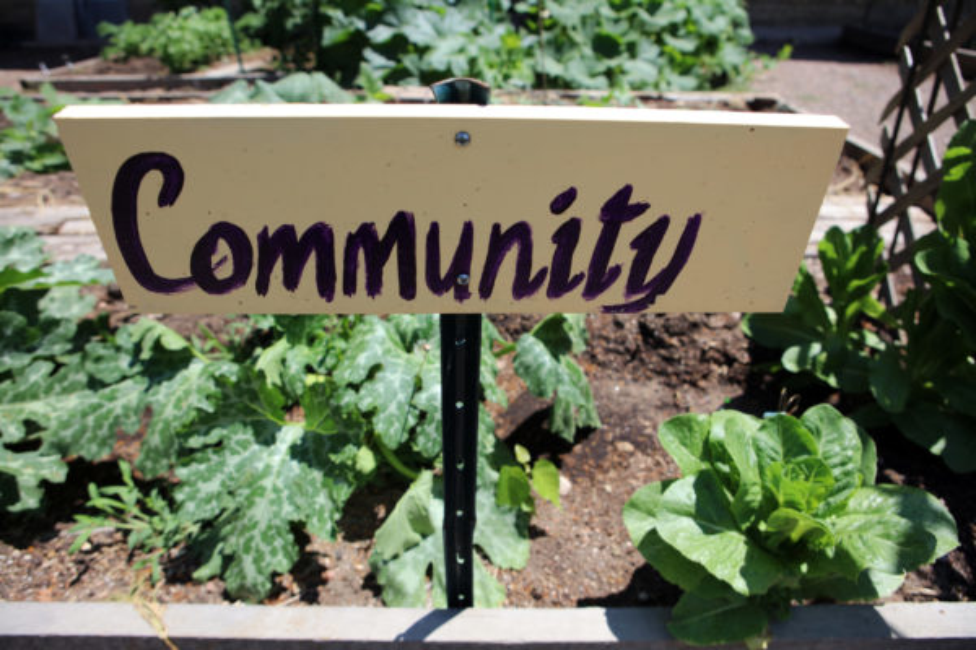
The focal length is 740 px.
Q1. What's the depth to the leafy green plant at (776, 522)?
A1. 612 millimeters

Q2. Report the depth value at the green metal stake.
A2. 581 millimeters

Q3. So how far away from us is the point at (355, 218) in this picture?
A3. 476 millimeters

Q4. How far is the point at (184, 231) from me, looking through this camera?
A4. 478 millimeters

Q5. Range to the point at (713, 288)?
A5. 516 millimeters

Q6. Camera distance of the point at (391, 550)?
A6. 752 millimeters

